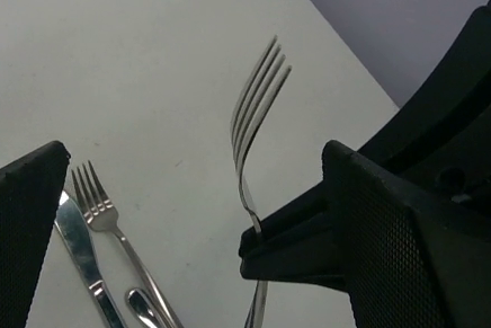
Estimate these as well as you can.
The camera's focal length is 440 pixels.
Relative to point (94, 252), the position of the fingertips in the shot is higher.
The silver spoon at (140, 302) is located 250 millimeters from the end effector's fingertips.
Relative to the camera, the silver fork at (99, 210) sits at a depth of 368 millimeters.
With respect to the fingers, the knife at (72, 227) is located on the left.
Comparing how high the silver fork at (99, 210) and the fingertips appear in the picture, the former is lower.
